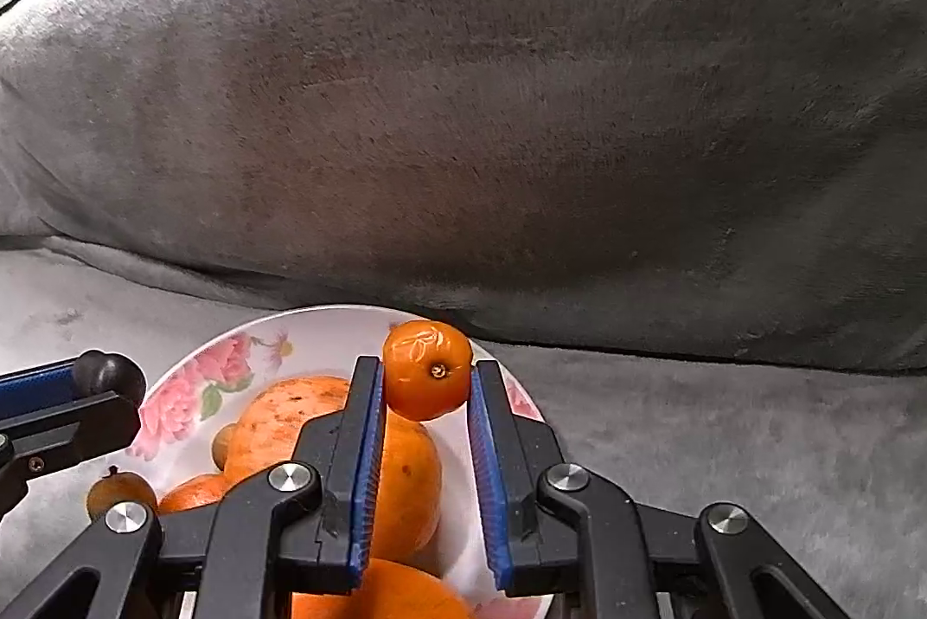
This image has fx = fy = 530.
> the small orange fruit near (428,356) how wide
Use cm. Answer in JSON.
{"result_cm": 1.9}
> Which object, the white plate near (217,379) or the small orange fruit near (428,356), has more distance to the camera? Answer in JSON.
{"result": "white plate"}
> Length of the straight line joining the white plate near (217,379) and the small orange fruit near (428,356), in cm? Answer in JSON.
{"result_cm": 14.1}
